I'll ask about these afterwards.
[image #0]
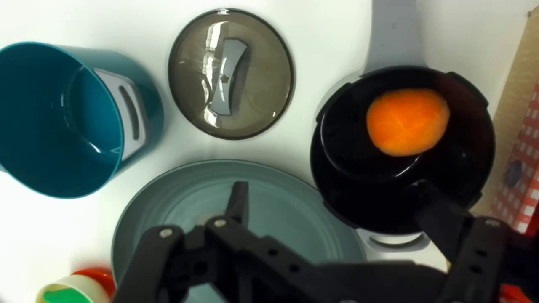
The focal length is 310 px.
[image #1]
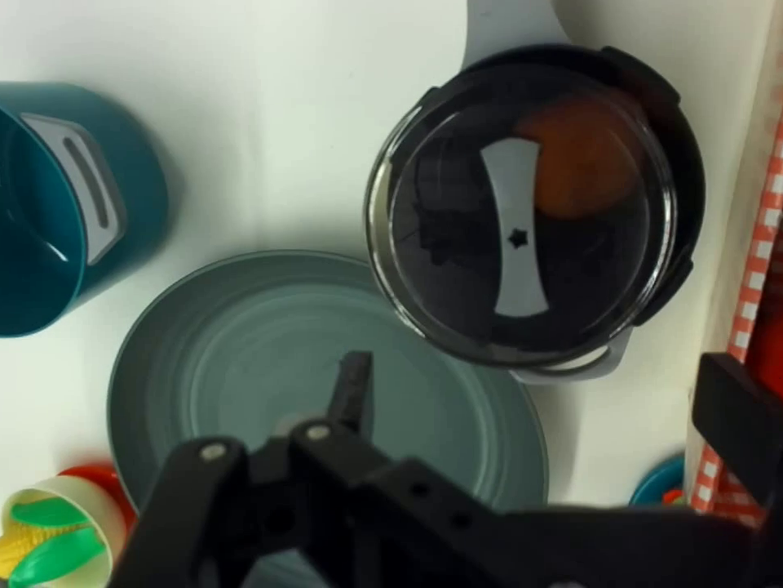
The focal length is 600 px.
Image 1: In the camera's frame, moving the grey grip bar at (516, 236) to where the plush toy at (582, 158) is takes 23 millimeters to the right, 27 millimeters up and 6 millimeters back.
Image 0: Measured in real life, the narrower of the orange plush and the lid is the orange plush.
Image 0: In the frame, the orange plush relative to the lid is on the right.
